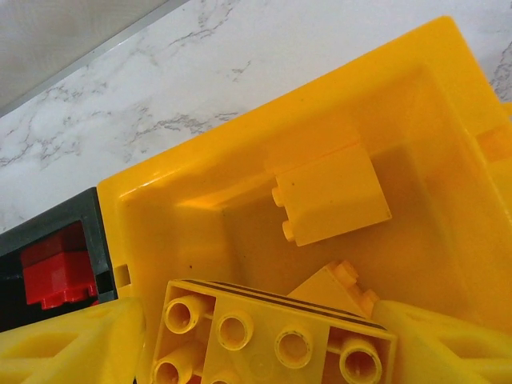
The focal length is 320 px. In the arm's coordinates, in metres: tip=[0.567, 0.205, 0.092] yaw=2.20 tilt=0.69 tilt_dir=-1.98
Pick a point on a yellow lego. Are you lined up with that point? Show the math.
Yellow lego: at (272, 340)
Where the gripper would land if it went straight down: (257, 316)
Offset right in the picture ≈ 0.010 m
Offset up in the picture ≈ -0.002 m
Picture right, in the arm's axes = (cos(yaw), sin(yaw)) = (cos(2.20), sin(2.20)) = (-0.589, 0.808)
Picture up, in the arm's axes = (-sin(yaw), cos(yaw)) = (-0.808, -0.589)
Move = offset right × picture right + offset up × picture up = 0.010 × (-0.589, 0.808) + (-0.002) × (-0.808, -0.589) = (-0.004, 0.009) m
Target = tip + move = (0.567, 0.205) + (-0.004, 0.009) = (0.563, 0.214) m
Distance to move = √((-0.004)² + 0.009²) = 0.010 m
Lined up (within 0.02 m)? 0.010 < 0.02, so yes
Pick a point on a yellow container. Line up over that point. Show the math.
Yellow container: at (241, 134)
Where the gripper would land if it went straight down: (257, 316)
Offset right in the picture ≈ -0.002 m
Offset up in the picture ≈ 0.055 m
Picture right, in the arm's axes = (cos(yaw), sin(yaw)) = (cos(2.20), sin(2.20)) = (-0.589, 0.808)
Picture up, in the arm's axes = (-sin(yaw), cos(yaw)) = (-0.808, -0.589)
Move = offset right × picture right + offset up × picture up = -0.002 × (-0.589, 0.808) + 0.055 × (-0.808, -0.589) = (-0.043, -0.034) m
Target = tip + move = (0.567, 0.205) + (-0.043, -0.034) = (0.524, 0.171) m
Distance to move = √((-0.043)² + (-0.034)²) = 0.055 m
Lined up before the move (within 0.02 m)? 0.055 ≥ 0.02, so no
